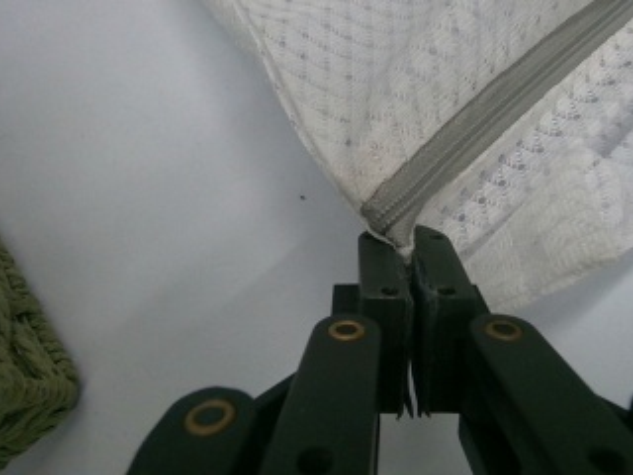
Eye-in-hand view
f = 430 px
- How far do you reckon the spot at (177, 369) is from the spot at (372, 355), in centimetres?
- around 7.5 cm
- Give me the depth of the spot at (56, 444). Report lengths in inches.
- around 4.7 in
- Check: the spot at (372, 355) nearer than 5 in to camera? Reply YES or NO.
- YES
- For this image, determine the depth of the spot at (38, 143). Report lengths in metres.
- around 0.156 m
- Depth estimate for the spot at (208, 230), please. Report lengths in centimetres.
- around 13.6 cm
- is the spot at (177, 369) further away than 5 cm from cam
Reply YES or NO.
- YES
